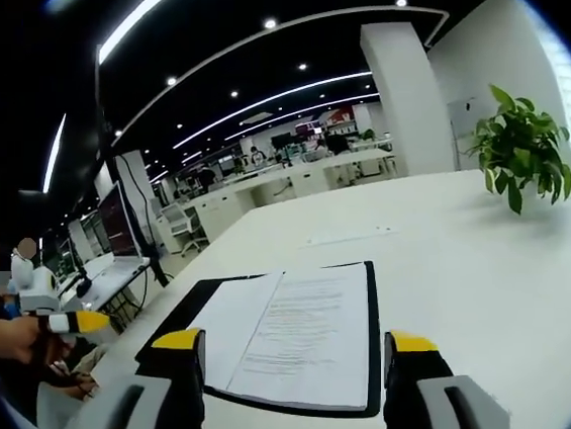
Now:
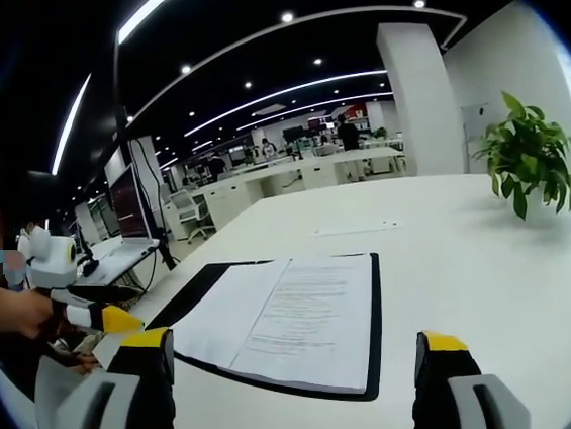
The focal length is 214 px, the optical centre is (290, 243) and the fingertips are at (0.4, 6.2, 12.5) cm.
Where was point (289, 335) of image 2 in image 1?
[286, 354]
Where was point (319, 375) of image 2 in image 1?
[318, 394]
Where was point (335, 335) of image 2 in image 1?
[333, 351]
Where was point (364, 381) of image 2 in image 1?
[364, 398]
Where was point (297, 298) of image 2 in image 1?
[292, 314]
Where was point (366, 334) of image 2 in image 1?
[364, 348]
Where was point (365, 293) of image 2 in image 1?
[361, 305]
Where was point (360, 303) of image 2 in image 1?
[356, 315]
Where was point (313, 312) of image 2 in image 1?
[310, 328]
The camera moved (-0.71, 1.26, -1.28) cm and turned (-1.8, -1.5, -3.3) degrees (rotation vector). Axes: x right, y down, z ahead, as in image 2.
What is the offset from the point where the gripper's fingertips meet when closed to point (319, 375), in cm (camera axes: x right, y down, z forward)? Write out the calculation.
Match in image 1: (318, 394)
Lens distortion: too large to triangulate
Estimated depth ≈ 21.9 cm
Right of the camera ≈ 3.5 cm
Down from the camera ≈ 15.9 cm
Offset = (right, down, depth) − fingertips = (3.5, 15.9, 21.9) − (0.4, 6.2, 12.5) = (3.1, 9.7, 9.4) cm
Would closing now pinch that exact spot? no
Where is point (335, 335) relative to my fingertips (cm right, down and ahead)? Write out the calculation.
Match in image 1: (333, 351)
Lens distortion: too large to triangulate
Estimated depth ≈ 27.2 cm
Right of the camera ≈ 6.2 cm
Down from the camera ≈ 12.8 cm
Offset = (right, down, depth) − fingertips = (6.2, 12.8, 27.2) − (0.4, 6.2, 12.5) = (5.8, 6.6, 14.7) cm
Would closing now pinch that exact spot? no
